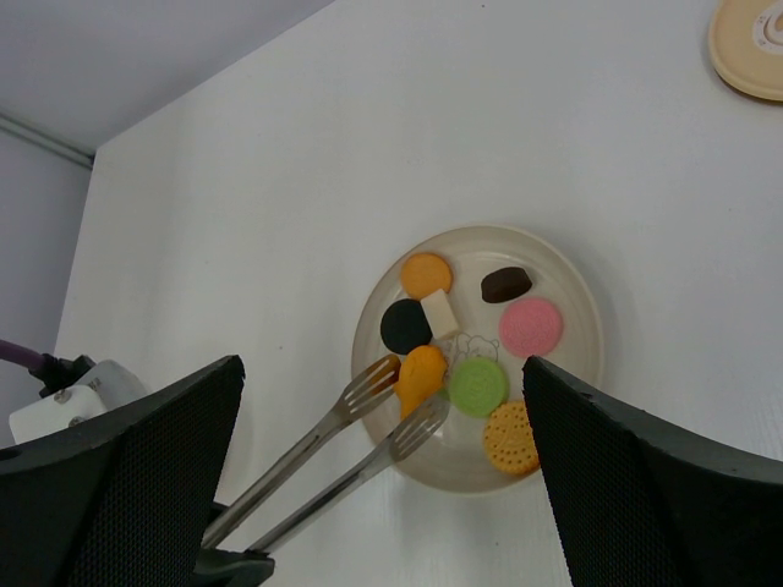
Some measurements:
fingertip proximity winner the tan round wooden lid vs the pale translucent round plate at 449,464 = pale translucent round plate
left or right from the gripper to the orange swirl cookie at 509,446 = right
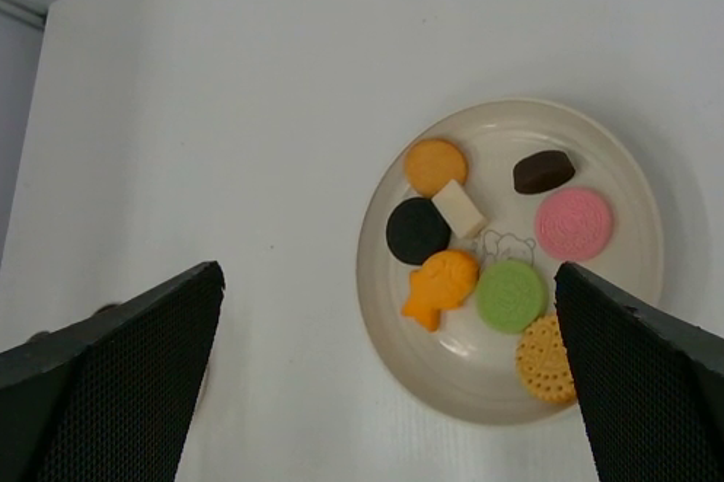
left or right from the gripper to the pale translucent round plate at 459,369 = right
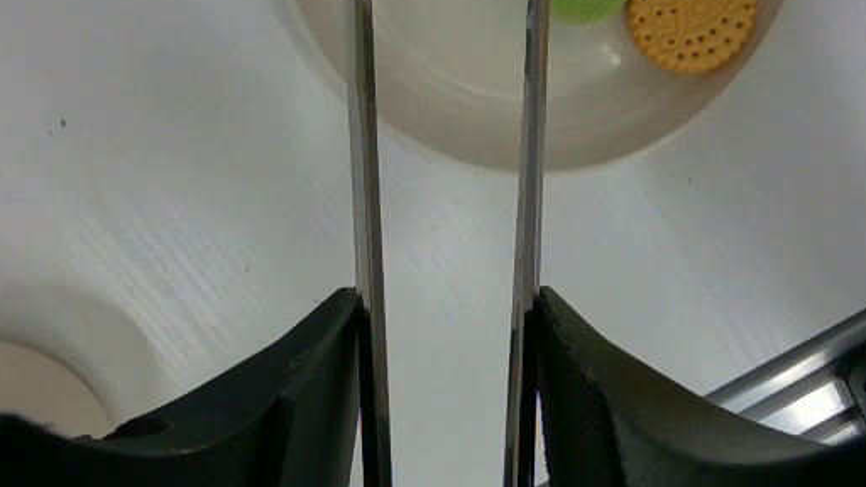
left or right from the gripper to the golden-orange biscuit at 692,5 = right
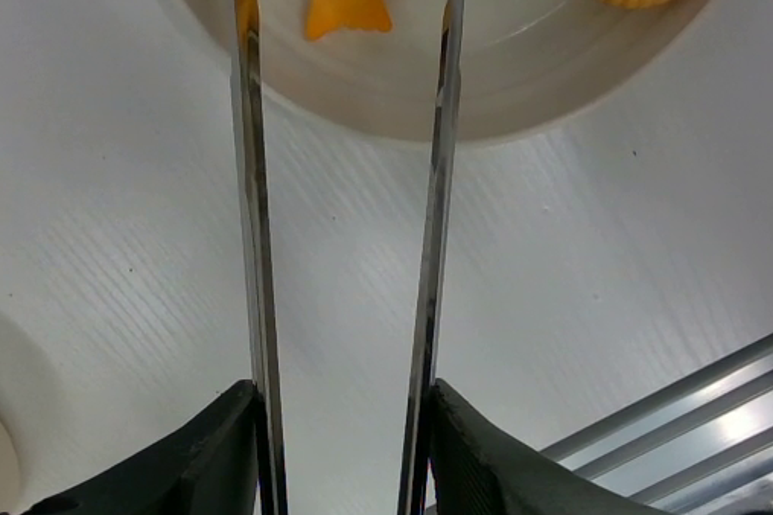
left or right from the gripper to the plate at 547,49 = right
